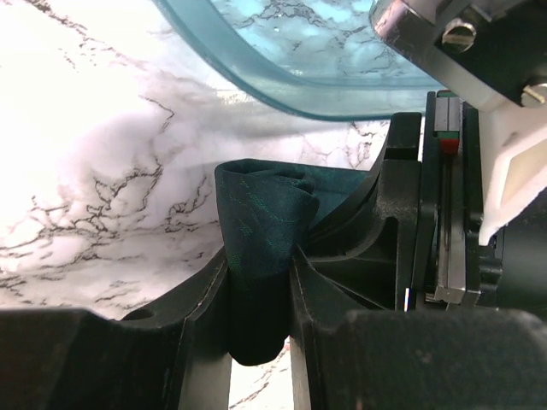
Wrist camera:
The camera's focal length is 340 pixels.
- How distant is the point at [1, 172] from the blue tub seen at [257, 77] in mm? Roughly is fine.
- around 112 mm
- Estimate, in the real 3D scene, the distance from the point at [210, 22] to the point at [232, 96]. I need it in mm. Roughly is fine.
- around 91 mm
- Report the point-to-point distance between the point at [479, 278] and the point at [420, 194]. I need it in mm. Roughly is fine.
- around 27 mm
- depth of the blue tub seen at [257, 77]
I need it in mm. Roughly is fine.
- around 97 mm
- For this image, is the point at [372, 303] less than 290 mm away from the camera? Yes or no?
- yes
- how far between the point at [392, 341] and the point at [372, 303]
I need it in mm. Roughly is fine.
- around 135 mm
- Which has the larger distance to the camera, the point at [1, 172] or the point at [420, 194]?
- the point at [1, 172]
